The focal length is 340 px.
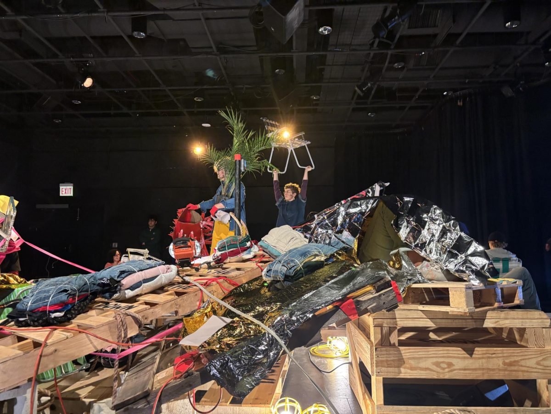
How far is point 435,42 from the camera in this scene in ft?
17.2

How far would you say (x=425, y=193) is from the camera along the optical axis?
26.2ft

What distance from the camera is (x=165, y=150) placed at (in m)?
8.35

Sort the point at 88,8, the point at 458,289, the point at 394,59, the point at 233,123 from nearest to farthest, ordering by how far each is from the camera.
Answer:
the point at 458,289 < the point at 233,123 < the point at 88,8 < the point at 394,59

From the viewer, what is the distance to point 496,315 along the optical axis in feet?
5.90

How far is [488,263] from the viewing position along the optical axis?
1870 mm

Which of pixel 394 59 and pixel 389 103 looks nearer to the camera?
pixel 394 59

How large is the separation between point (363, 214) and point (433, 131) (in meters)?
5.83

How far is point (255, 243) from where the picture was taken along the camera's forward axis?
3840 mm

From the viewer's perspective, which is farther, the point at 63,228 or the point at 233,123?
the point at 63,228

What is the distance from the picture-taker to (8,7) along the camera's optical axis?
4.45 m

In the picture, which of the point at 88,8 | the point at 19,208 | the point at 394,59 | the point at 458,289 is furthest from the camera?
the point at 19,208

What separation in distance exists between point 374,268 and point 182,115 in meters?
7.19

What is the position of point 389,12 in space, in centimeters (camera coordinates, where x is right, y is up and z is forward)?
(150, 256, 450)

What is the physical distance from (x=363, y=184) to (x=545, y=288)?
3.97 metres

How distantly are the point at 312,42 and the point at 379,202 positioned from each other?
160 inches

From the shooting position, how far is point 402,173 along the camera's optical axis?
27.6ft

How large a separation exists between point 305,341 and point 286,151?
6.99 m

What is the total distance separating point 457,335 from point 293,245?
1314mm

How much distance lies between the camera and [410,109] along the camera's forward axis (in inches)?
307

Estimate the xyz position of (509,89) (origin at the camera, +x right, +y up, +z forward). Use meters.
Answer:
(4.09, 2.05, 5.96)

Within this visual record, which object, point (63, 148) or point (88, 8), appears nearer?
point (88, 8)

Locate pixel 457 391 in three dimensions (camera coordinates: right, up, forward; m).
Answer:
(1.29, -1.30, 2.41)
